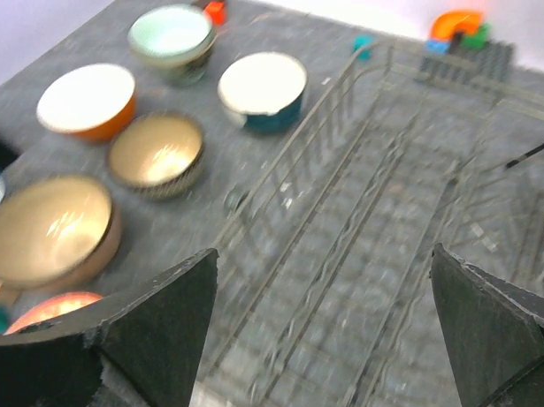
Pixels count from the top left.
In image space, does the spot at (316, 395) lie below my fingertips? yes
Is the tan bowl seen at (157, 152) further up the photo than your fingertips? yes
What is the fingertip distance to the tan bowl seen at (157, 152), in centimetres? 40.5 cm
